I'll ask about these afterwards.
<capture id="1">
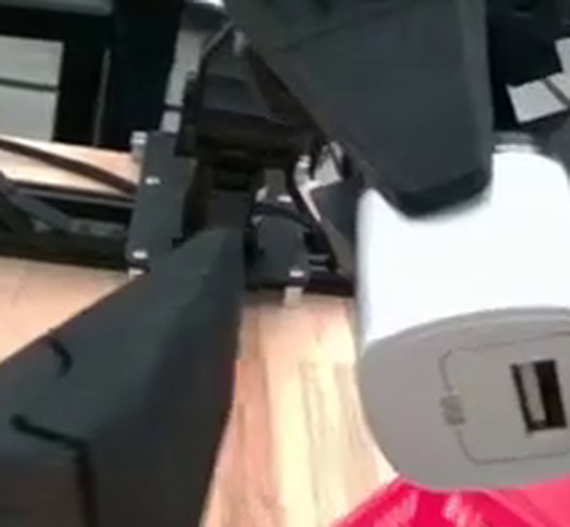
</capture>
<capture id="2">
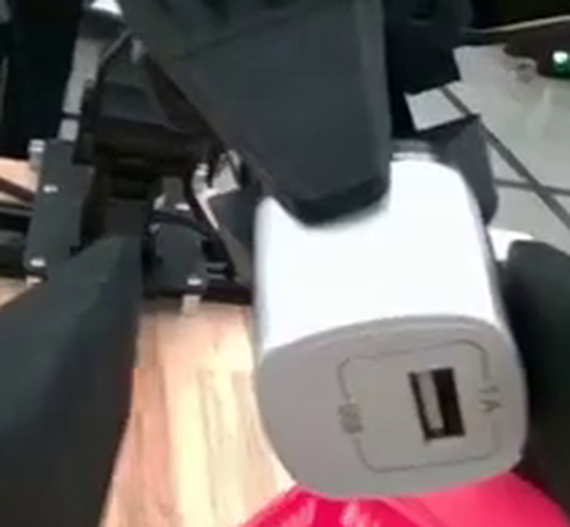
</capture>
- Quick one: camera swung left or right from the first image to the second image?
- Right.
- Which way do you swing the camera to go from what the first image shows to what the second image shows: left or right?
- Right.
